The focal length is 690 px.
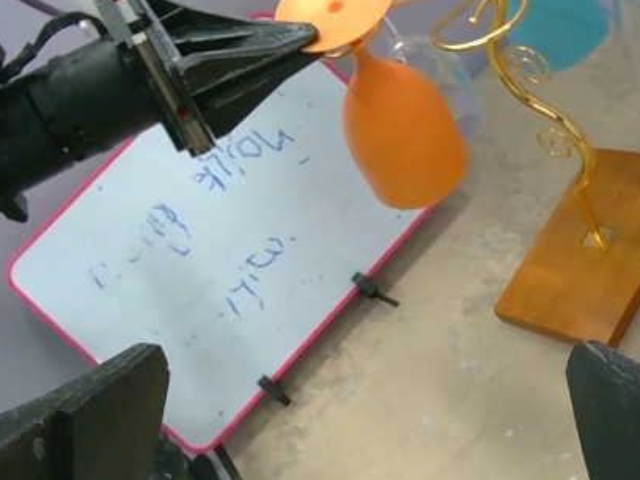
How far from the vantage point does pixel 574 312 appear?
23.24 inches

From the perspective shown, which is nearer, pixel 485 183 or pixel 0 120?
pixel 0 120

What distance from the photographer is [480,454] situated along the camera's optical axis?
580mm

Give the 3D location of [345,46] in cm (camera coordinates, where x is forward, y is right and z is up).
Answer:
(38.4, 1.5, 10.6)

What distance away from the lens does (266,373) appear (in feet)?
2.428

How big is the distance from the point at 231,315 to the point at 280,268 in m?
0.073

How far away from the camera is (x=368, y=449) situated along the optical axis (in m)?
0.650

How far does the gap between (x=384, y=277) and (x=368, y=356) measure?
0.338 feet

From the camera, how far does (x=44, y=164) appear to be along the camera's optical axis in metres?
0.398

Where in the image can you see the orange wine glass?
(401,131)

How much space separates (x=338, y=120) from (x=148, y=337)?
316 mm

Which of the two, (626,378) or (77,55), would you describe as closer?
(626,378)

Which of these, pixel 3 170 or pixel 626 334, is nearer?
pixel 3 170

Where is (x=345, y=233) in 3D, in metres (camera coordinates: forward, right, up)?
(0.761, 0.029, 0.006)

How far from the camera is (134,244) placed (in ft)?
2.479

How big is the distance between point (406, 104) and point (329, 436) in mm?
378

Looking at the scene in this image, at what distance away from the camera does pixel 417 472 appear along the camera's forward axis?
0.603 meters

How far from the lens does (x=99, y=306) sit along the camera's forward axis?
0.747m
